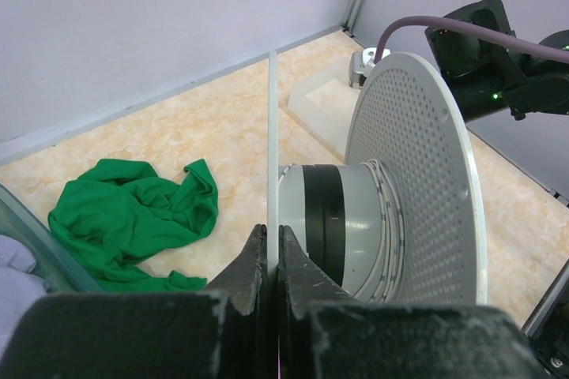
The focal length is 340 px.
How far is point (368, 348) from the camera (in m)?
0.031
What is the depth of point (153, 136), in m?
0.619
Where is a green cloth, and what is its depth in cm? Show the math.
Pixel: (125, 215)
Opposite edges: (49, 224), (213, 225)
Span in pixels = √((213 - 49)² + (225 - 224)²) = 164 px
Physical span ≈ 21.0 cm
Distance = focal length × physical span / span in pixels = 340 × 21.0 / 164 = 43.5 cm
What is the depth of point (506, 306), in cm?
54.2
